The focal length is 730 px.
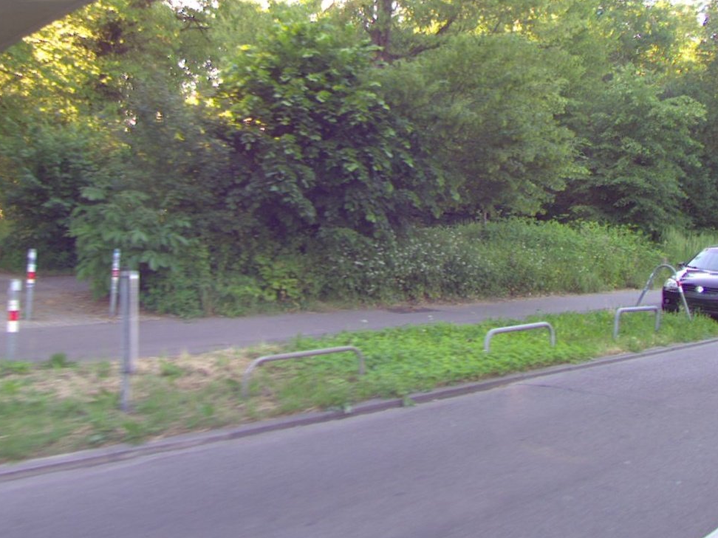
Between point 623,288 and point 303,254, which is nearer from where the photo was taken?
point 303,254

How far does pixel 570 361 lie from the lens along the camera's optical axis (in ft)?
30.7

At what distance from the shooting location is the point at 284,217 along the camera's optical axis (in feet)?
40.1

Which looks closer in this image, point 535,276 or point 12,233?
point 12,233

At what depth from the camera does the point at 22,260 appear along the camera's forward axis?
15670 mm

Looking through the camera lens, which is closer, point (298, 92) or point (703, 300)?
point (298, 92)

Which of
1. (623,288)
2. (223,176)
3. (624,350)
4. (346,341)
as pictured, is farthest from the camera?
(623,288)

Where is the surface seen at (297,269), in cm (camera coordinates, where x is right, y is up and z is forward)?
(-104, 0, 1217)

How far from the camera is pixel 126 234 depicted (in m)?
10.6

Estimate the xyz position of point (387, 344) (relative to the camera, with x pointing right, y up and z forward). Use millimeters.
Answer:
(321, -862, 8916)

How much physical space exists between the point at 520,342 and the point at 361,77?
17.9ft

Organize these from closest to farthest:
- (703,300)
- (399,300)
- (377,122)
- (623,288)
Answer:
(377,122) < (399,300) < (703,300) < (623,288)

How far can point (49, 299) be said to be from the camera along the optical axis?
11.4m

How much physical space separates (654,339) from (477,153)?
477 cm

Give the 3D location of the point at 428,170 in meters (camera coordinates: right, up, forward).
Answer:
(1.26, 1.74, 13.64)

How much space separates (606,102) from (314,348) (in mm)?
27618

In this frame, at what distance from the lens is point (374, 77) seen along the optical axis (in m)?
13.0

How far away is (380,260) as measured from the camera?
13.5m

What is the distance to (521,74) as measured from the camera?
46.1 ft

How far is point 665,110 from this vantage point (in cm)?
2590

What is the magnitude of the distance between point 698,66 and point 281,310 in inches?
1736

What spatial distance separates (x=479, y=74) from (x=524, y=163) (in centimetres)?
311

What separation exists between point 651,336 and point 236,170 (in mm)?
6871
